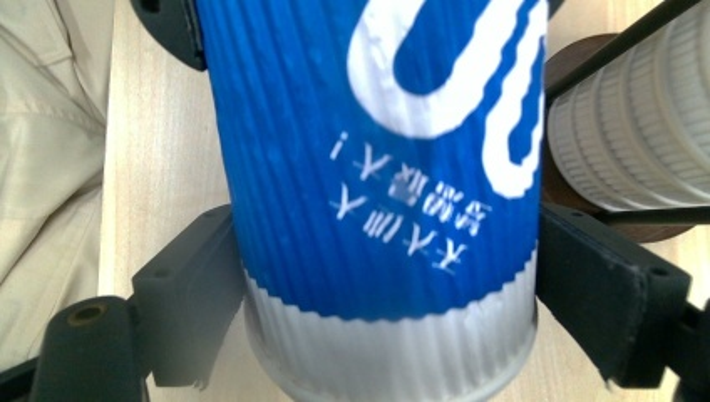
What is the depth value of pixel (27, 124)?
A. 0.235 m
B. 0.147 m
Answer: A. 0.235 m
I want to know how far pixel (24, 77) is from the camera.
A. 0.237 m
B. 0.749 m
C. 1.332 m
D. 0.421 m
Answer: A. 0.237 m
How far apart, point to point, are pixel (563, 128) and pixel (24, 77)?
A. 0.992 m
B. 0.682 m
C. 0.469 m
D. 0.323 m
Answer: D. 0.323 m
